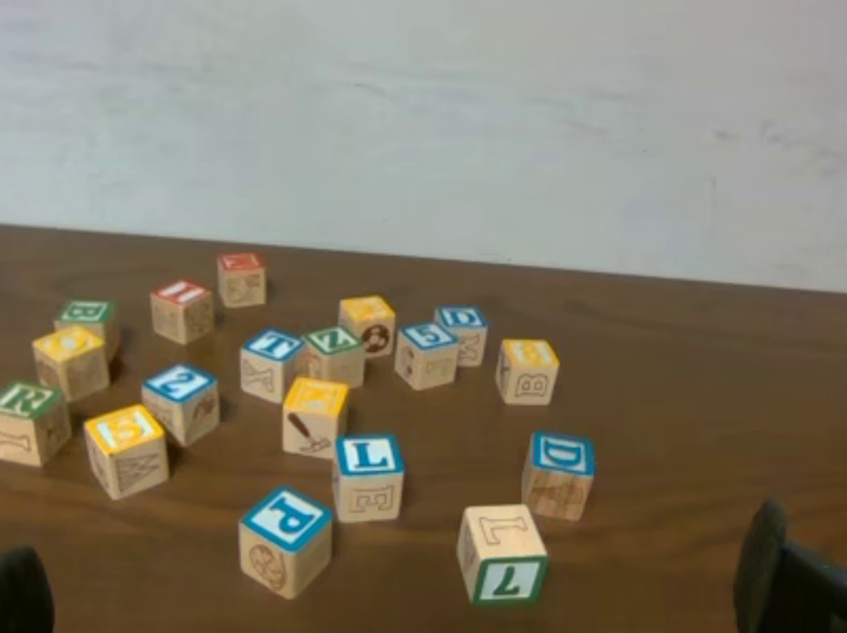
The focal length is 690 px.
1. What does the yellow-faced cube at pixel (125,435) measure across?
About 38 mm.
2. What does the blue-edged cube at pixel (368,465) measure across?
About 33 mm.
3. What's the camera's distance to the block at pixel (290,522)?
About 286 mm.
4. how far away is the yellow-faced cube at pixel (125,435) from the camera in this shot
About 330 mm.
